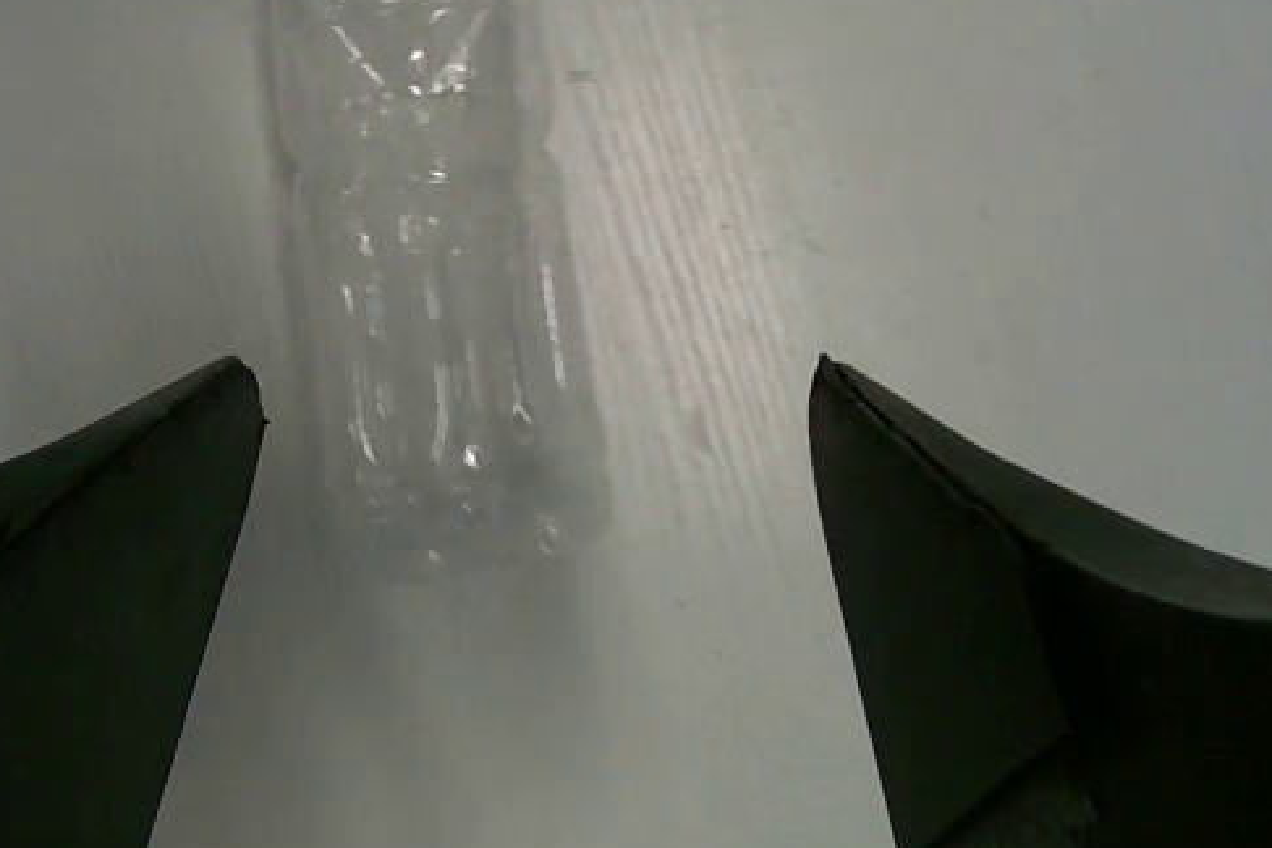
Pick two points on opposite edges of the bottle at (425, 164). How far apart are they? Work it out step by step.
Real size ≈ 7.2 cm
Endpoints: (287, 185), (546, 147)
Size in the image = √((546 − 287)² + (185 − 147)²) = 262 px
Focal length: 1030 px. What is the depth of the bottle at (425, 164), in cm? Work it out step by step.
Depth = focal length × real size / size in the image = 1030 × 7.2 / 262 = 28.3 cm
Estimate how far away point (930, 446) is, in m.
0.11
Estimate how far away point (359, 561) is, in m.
0.28
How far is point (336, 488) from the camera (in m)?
0.28
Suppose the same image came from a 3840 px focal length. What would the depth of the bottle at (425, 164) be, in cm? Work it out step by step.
Depth = focal length × real size / size in the image = 3840 × 7.2 / 262 = 105.5 cm
